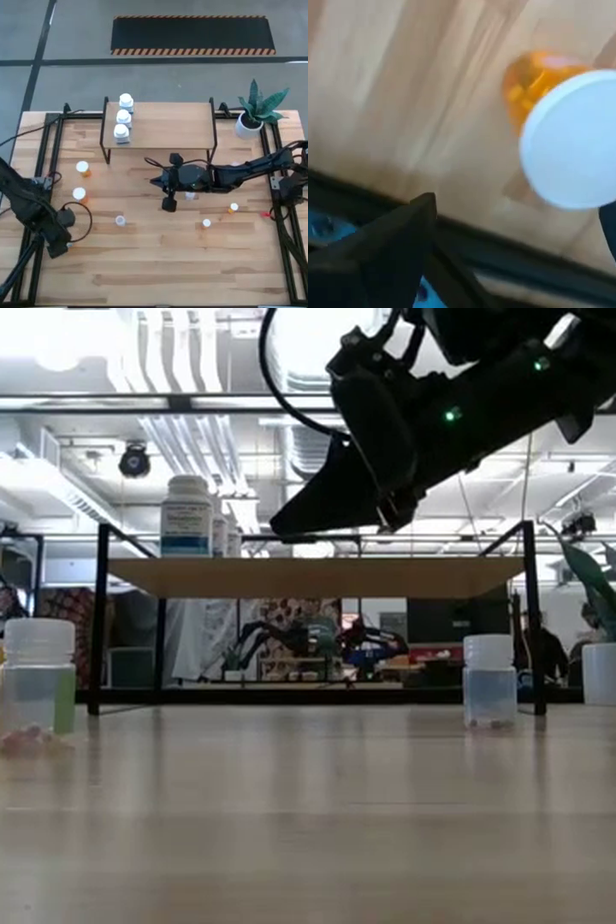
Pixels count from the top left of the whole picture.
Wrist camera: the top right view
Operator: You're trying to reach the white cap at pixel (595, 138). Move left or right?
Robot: Right.
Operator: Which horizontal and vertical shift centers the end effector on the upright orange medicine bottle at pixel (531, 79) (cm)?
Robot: 0.5 centimetres right, 4.6 centimetres up.
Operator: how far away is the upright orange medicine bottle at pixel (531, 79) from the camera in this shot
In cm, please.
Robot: 11.3 centimetres.
